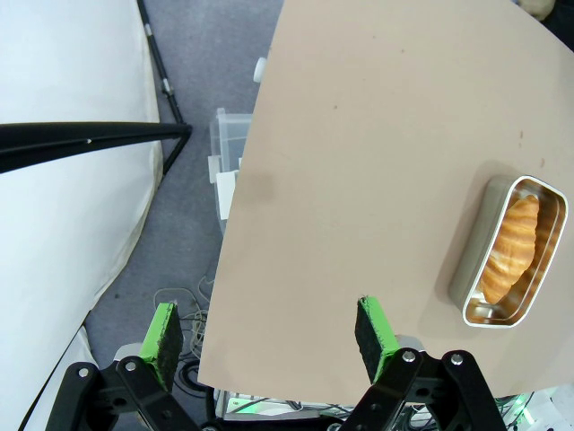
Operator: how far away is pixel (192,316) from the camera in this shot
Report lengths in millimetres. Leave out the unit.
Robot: 1272
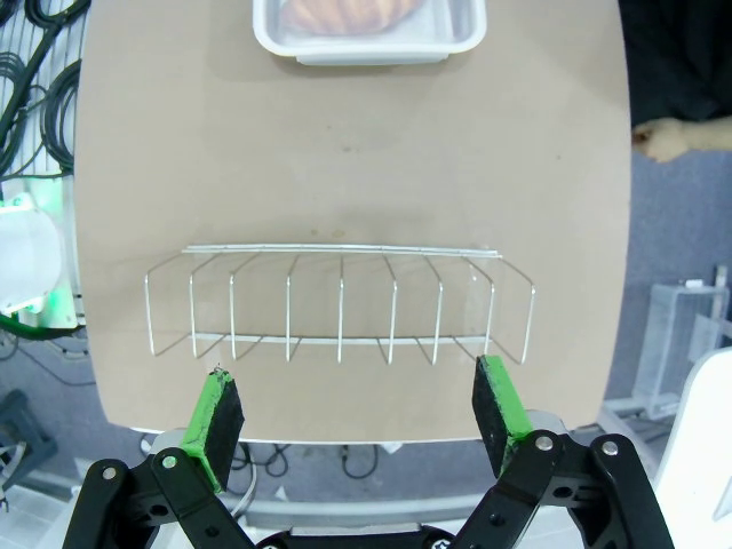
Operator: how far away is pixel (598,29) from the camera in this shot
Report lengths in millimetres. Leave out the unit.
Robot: 355
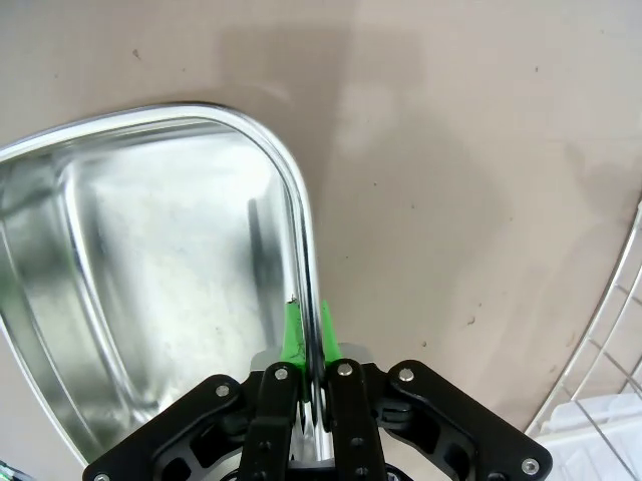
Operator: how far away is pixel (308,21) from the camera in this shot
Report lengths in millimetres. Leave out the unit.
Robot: 121
